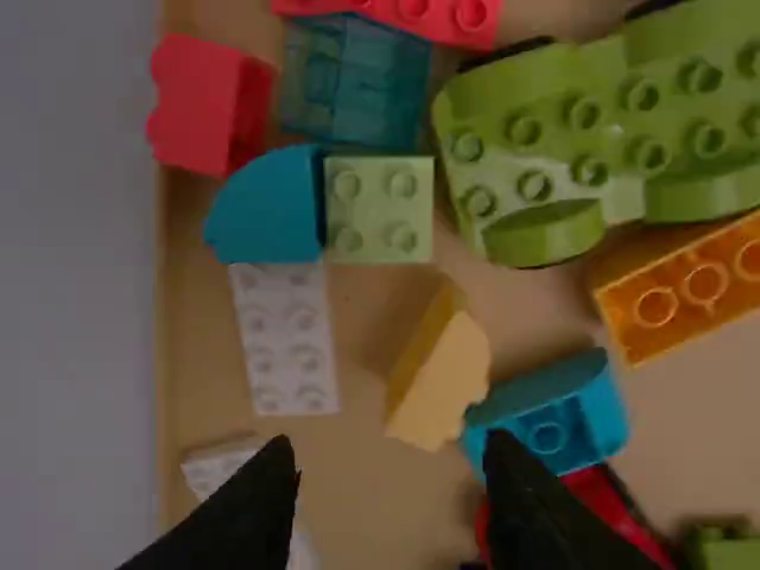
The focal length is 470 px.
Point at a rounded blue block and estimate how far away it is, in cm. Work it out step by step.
Position in the image: (271, 213)
Edge pixels: (213, 203), (323, 203)
Span in the image = 323 - 213 = 110 px
Physical span ≈ 3.1 cm
Distance = focal length × physical span / span in the image = 470 × 3.1 / 110 = 13.2 cm
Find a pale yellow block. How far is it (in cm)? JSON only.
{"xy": [439, 378], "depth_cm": 14.4}
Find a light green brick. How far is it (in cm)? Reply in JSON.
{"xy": [380, 210], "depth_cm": 14.0}
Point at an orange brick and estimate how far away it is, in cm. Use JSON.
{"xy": [689, 291], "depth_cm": 14.4}
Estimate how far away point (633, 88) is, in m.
0.122
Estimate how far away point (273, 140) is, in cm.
14.7
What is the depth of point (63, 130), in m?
0.155
